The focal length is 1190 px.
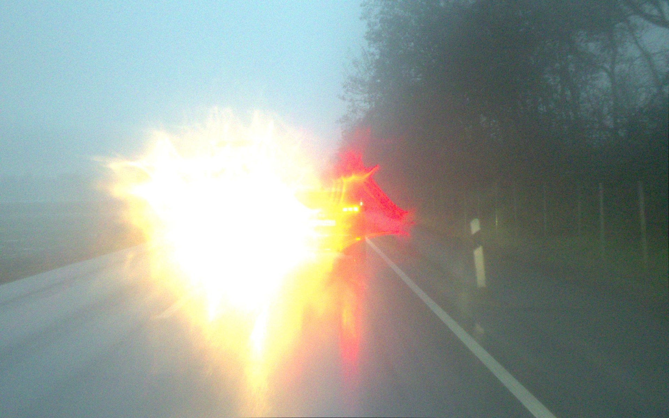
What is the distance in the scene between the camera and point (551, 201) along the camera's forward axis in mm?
42287

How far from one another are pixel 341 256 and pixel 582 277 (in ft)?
14.9

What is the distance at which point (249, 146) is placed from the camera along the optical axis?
5932 centimetres

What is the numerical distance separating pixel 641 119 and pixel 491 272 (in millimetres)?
14062

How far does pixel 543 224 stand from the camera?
41149 mm

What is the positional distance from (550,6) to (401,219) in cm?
480

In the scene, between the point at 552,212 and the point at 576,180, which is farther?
the point at 552,212

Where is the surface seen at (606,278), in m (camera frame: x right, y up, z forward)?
(4.87, -1.31, 21.26)

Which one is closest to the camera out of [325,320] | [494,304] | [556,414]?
[556,414]

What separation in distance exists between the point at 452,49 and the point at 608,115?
31.6 ft

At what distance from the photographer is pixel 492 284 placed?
17479mm

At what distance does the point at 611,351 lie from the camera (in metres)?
12.3

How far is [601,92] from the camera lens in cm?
3095

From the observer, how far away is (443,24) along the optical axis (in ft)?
119

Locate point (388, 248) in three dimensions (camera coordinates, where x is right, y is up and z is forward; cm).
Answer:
(108, -83, 2285)

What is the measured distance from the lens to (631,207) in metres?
27.0

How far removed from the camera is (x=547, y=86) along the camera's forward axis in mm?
35377

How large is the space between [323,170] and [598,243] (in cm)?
1038

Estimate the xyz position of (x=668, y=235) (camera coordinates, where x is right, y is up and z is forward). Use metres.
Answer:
(7.19, -0.66, 25.51)

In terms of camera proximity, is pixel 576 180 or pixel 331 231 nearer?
pixel 331 231

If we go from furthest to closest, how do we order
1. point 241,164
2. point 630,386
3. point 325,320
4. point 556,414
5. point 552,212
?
point 241,164
point 552,212
point 325,320
point 630,386
point 556,414

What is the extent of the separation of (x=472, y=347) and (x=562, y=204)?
80.2 feet

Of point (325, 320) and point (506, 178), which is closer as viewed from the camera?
point (325, 320)
